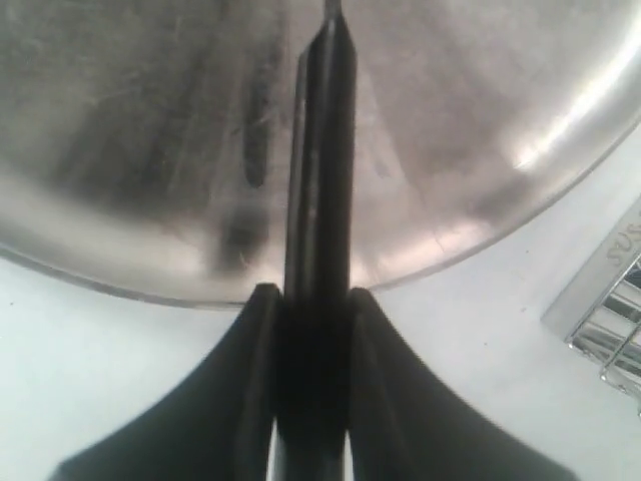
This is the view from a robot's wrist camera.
Which is closer: pixel [331, 237], pixel [448, 135]?
pixel [331, 237]
Guess how far pixel [532, 196] is from the lens. Measure in cm. Just the number.
17.8
nearer the camera? pixel [301, 423] or pixel [433, 250]
pixel [301, 423]
How much distance separates the camera from pixel [36, 447]? Measure in cm. Just the number.
16.2
